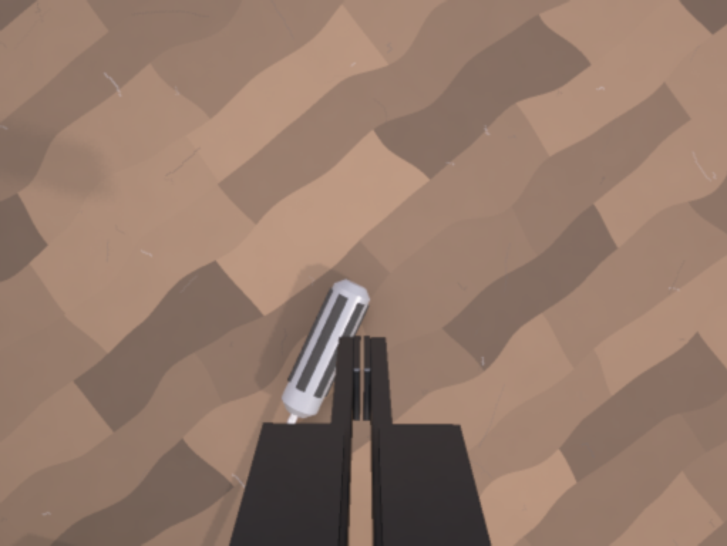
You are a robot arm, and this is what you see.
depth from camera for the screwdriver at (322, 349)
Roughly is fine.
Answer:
22 centimetres.
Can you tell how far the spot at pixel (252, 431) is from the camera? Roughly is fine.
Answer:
23 centimetres.
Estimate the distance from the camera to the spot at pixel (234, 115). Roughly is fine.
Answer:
22 centimetres.
